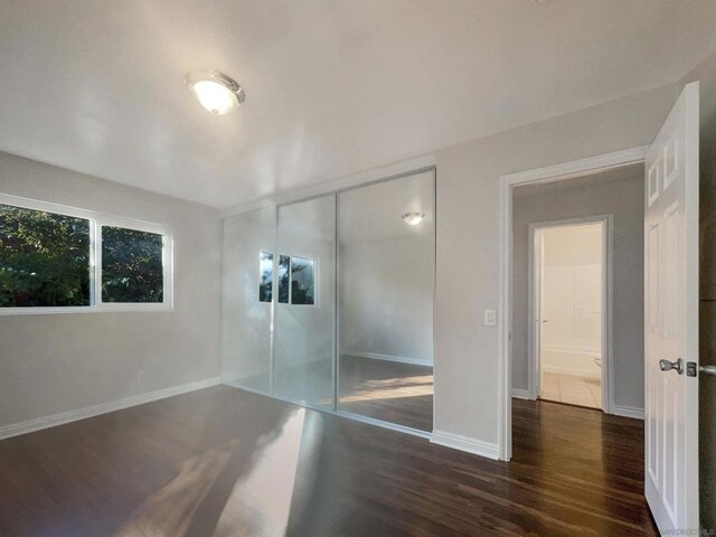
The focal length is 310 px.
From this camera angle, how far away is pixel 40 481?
216cm

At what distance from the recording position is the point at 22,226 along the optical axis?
2.98 meters

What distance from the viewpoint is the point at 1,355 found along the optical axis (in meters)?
2.80

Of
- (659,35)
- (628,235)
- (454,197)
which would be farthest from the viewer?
(628,235)

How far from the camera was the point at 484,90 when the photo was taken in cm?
198

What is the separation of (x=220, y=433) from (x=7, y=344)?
6.90 feet

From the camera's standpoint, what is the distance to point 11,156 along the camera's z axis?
113 inches

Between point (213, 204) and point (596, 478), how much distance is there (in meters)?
5.05

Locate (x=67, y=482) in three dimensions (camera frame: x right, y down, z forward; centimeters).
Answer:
(-200, 148, 214)

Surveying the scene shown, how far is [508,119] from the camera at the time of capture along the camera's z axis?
2311mm

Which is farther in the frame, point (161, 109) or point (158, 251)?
point (158, 251)

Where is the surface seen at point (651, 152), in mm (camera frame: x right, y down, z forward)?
(1764, -696, 1864)

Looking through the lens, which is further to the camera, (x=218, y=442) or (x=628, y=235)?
(x=628, y=235)

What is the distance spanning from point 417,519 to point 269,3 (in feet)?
9.04

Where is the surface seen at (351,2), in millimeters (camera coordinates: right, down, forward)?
(-27, -1185, 1384)

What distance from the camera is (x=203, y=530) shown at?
1.71 m

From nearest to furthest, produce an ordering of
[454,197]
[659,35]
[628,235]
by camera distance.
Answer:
[659,35] → [454,197] → [628,235]

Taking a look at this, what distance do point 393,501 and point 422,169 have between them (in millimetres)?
2636

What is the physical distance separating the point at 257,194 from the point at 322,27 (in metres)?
2.81

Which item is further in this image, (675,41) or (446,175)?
(446,175)

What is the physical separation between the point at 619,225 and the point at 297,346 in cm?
398

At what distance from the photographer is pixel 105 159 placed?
301 cm

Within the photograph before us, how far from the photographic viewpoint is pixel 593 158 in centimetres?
213
